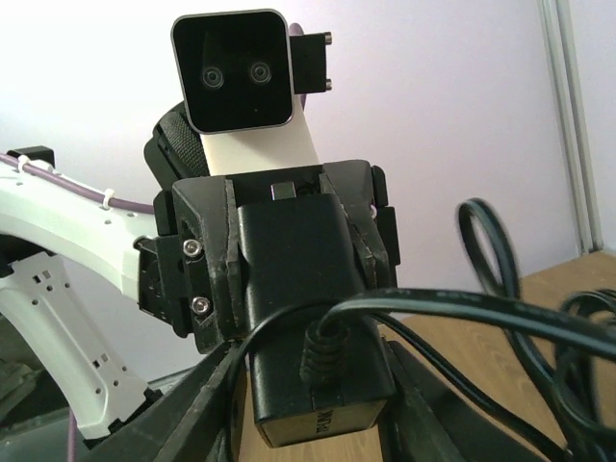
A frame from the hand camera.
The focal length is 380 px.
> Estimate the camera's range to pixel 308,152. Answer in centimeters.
approximately 16.1cm
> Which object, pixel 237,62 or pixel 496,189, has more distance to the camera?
pixel 496,189
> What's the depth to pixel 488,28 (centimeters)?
approximately 62.1cm
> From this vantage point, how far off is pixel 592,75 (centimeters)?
approximately 59.1cm
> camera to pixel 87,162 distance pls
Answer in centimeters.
approximately 62.3cm
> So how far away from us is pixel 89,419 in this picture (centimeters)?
approximately 38.2cm
